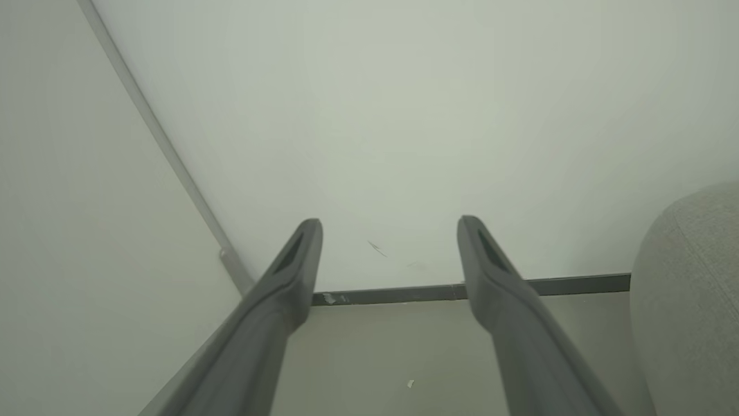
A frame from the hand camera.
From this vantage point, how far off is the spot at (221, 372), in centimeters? 6.5
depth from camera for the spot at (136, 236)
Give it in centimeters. 78.0
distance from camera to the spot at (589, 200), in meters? 0.615
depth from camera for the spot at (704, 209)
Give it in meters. 0.347
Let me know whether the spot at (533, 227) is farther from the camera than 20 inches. Yes.
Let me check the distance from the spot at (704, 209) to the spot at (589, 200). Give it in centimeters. 27.2
